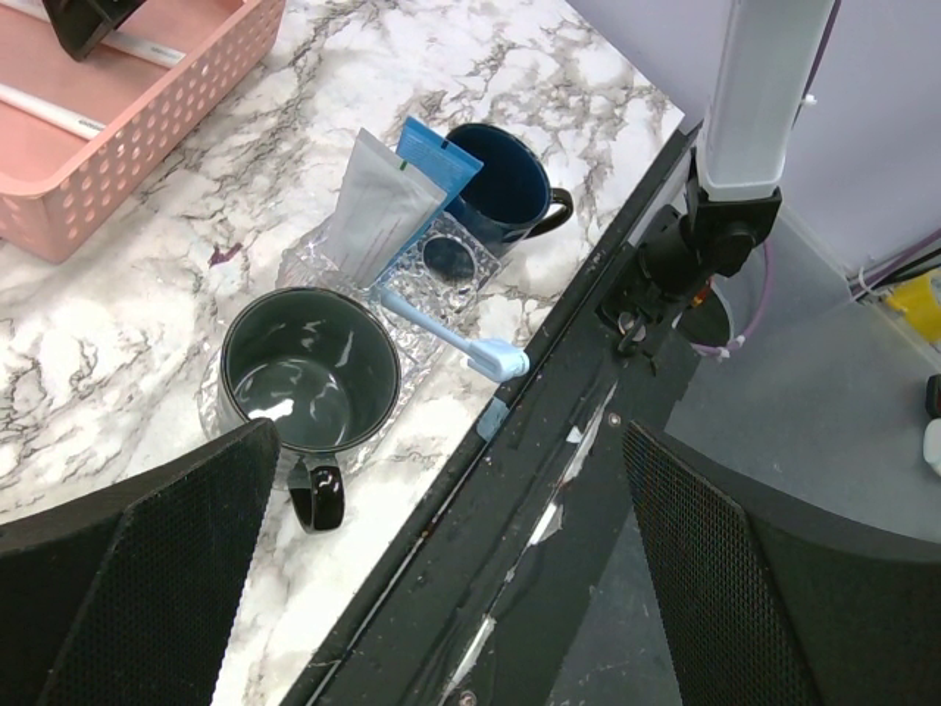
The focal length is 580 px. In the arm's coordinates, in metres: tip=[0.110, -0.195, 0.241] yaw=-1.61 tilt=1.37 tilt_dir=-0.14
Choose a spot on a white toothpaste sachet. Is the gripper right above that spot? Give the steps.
White toothpaste sachet: at (380, 209)
Going straight down, the gripper lands at: (318, 537)
Error right in the picture ≈ -0.003 m
Error up in the picture ≈ 0.150 m
Picture right, in the arm's axes = (cos(yaw), sin(yaw)) = (cos(-1.61), sin(-1.61)) = (-0.039, -0.999)
Picture up, in the arm's axes = (-sin(yaw), cos(yaw)) = (0.999, -0.039)
Move = error right · picture right + error up · picture up = -0.003 · (-0.039, -0.999) + 0.150 · (0.999, -0.039) = (0.150, -0.003) m
Target = tip + move = (0.110, -0.195) + (0.150, -0.003) = (0.260, -0.198) m
Length of the move = √(0.150² + (-0.003)²) = 0.150 m
Lined up (within 0.02 m)? 0.150 ≥ 0.02, so no
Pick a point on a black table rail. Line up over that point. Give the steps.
Black table rail: at (559, 441)
Going straight down, the gripper lands at: (318, 537)
Error right in the picture ≈ 0.189 m
Error up in the picture ≈ 0.098 m
Picture right, in the arm's axes = (cos(yaw), sin(yaw)) = (cos(-1.61), sin(-1.61)) = (-0.039, -0.999)
Picture up, in the arm's axes = (-sin(yaw), cos(yaw)) = (0.999, -0.039)
Move = error right · picture right + error up · picture up = 0.189 · (-0.039, -0.999) + 0.098 · (0.999, -0.039) = (0.091, -0.193) m
Target = tip + move = (0.110, -0.195) + (0.091, -0.193) = (0.201, -0.388) m
Length of the move = √(0.091² + (-0.193)²) = 0.213 m
Lined up before the move (within 0.02 m)? 0.213 ≥ 0.02, so no
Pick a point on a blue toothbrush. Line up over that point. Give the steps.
Blue toothbrush: at (449, 333)
Going straight down, the gripper lands at: (318, 537)
Error right in the picture ≈ 0.052 m
Error up in the picture ≈ 0.110 m
Picture right, in the arm's axes = (cos(yaw), sin(yaw)) = (cos(-1.61), sin(-1.61)) = (-0.039, -0.999)
Picture up, in the arm's axes = (-sin(yaw), cos(yaw)) = (0.999, -0.039)
Move = error right · picture right + error up · picture up = 0.052 · (-0.039, -0.999) + 0.110 · (0.999, -0.039) = (0.108, -0.056) m
Target = tip + move = (0.110, -0.195) + (0.108, -0.056) = (0.218, -0.251) m
Length of the move = √(0.108² + (-0.056)²) = 0.122 m
Lined up before the move (within 0.02 m)? 0.122 ≥ 0.02, so no
